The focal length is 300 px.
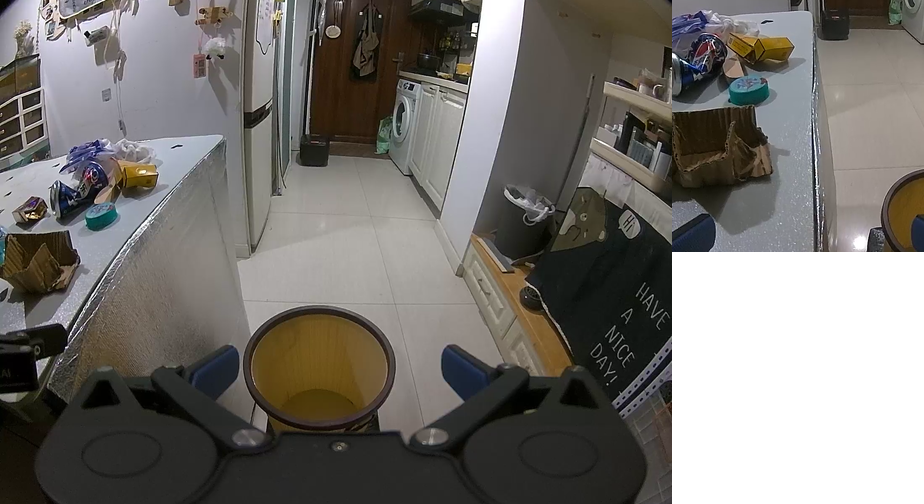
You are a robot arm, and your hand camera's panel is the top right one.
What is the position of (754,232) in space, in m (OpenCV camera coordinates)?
(-0.031, 0.076, 0.201)

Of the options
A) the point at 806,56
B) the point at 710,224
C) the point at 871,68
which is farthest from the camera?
the point at 871,68

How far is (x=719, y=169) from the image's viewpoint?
8.65 inches

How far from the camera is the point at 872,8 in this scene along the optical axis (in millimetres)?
3101

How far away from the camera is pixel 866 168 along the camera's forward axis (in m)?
1.310

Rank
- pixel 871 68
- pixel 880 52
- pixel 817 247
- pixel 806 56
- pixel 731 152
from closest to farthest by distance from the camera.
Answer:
pixel 817 247 < pixel 731 152 < pixel 806 56 < pixel 871 68 < pixel 880 52

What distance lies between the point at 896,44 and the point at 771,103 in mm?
2481

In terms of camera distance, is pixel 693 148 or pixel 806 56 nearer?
pixel 693 148

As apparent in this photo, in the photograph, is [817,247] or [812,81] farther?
[812,81]

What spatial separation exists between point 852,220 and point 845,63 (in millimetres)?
1427

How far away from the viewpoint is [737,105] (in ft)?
1.152

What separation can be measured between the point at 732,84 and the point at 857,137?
1198 mm

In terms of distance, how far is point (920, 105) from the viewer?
1695mm

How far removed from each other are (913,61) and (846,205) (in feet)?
5.098

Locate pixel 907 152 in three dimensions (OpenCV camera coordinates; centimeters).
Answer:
(53.5, 12.3, 137.6)

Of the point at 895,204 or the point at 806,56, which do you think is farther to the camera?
the point at 895,204

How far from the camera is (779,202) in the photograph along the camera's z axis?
0.224 meters

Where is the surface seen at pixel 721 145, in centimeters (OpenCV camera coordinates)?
(-7.3, 1.7, 27.8)

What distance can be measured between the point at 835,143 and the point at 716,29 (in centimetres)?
108.5

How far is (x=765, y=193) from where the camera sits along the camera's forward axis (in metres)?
0.233

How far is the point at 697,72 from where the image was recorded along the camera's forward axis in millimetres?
366

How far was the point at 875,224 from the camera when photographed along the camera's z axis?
1.059 metres
